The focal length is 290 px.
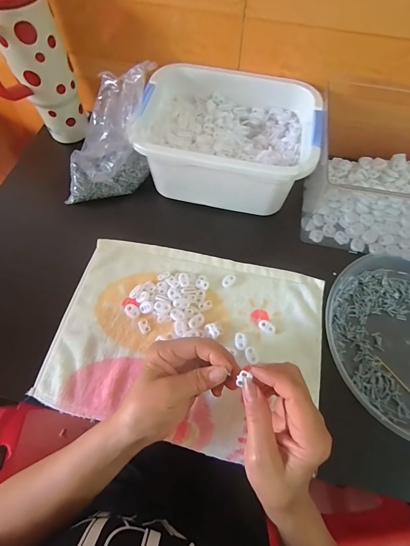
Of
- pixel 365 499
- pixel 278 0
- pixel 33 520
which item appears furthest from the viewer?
pixel 365 499

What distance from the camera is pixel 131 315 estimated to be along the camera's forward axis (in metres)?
0.393

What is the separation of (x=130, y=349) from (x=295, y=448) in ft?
0.723

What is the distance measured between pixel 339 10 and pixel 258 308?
1.271 ft

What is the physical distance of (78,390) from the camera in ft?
1.173

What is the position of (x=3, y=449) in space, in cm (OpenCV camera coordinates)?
(-46.2, 40.3, 69.3)

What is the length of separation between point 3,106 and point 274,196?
0.646 metres

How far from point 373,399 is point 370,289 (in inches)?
5.61

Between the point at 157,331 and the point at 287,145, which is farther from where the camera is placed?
the point at 287,145

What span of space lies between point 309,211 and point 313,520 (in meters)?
0.387

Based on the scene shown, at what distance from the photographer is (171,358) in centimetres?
29.3

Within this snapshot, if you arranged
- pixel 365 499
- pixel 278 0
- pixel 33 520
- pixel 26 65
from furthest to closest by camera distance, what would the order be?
pixel 365 499, pixel 26 65, pixel 278 0, pixel 33 520

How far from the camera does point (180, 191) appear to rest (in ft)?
1.474

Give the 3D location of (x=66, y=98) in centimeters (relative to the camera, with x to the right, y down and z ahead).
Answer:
(-22.3, -28.2, 46.3)

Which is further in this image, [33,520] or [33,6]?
[33,6]

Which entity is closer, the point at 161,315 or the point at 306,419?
the point at 306,419

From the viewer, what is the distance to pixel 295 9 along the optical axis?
0.358 meters

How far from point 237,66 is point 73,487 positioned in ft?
1.868

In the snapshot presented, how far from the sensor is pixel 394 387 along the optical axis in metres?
0.363

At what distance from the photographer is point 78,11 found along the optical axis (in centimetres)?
41.6

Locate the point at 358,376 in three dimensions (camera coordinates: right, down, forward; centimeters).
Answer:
(19.0, 12.8, 36.8)

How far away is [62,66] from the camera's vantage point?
1.412 ft

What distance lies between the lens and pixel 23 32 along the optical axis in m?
0.370
